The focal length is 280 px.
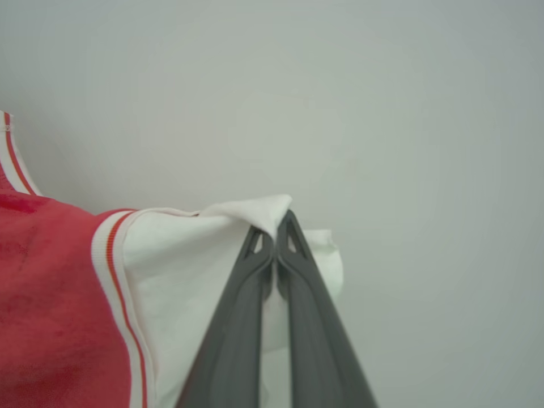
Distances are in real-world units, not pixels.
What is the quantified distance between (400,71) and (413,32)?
0.091 ft

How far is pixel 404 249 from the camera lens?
23.0cm

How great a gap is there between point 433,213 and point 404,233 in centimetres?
2.8

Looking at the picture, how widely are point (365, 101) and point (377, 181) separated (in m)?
0.062

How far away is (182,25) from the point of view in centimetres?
20.1

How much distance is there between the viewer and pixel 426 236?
22.7cm

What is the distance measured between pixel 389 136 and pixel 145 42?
0.199 meters

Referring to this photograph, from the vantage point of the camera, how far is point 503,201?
0.713 ft

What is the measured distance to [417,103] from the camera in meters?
0.204

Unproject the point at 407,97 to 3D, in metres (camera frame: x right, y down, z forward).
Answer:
(0.101, -0.080, 0.203)

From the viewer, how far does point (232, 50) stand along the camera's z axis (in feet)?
0.663

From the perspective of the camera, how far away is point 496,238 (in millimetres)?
221

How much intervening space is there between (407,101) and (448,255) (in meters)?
0.131

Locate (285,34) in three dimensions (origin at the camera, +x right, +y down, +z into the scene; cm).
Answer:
(1.0, -12.3, 19.7)

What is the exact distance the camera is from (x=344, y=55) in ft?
0.652

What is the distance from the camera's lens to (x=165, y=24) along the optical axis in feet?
0.661

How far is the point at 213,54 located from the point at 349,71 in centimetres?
10.2

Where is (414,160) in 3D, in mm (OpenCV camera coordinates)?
(112, -34, 215)
